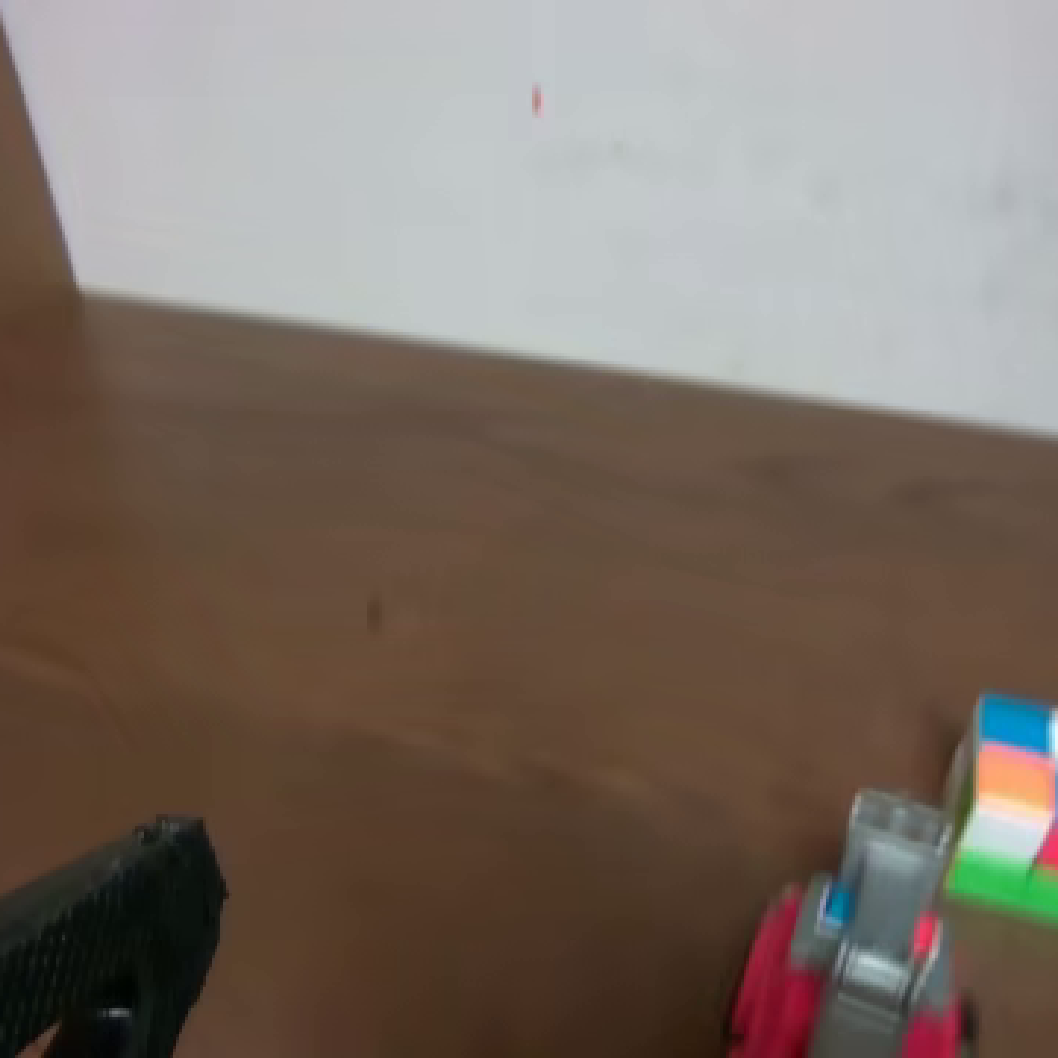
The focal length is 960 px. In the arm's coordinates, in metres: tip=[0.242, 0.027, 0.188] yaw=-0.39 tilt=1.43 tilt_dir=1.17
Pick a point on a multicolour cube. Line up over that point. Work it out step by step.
Multicolour cube: pixel (1044, 765)
Going straight down, the gripper lands: below the picture
Error right in the picture ≈ 0.141 m
Error up in the picture ≈ 0.155 m
Picture right, in the arm's axes = (cos(yaw), sin(yaw)) = (cos(-0.39), sin(-0.39)) = (0.925, -0.380)
Picture up, in the arm's axes = (-sin(yaw), cos(yaw)) = (0.380, 0.925)
Move = error right × picture right + error up × picture up = 0.141 × (0.925, -0.380) + 0.155 × (0.380, 0.925) = (0.189, 0.090) m
Goal = tip + move = (0.242, 0.027) + (0.189, 0.090) = (0.431, 0.117) m
Length of the move = √(0.189² + 0.090²) = 0.209 m
Already lined up (within 0.02 m)? 0.209 ≥ 0.02, so no
